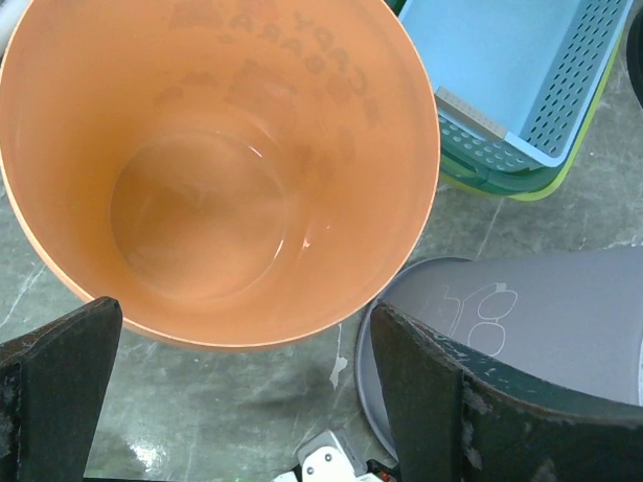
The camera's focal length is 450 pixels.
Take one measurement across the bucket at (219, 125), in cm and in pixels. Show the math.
True size ≈ 22.7 cm
Edges: (3, 175), (437, 175)
Size in the image = 437 − 3 = 434 px
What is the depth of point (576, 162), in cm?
58.9
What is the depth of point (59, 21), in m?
0.24
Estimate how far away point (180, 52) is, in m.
0.35
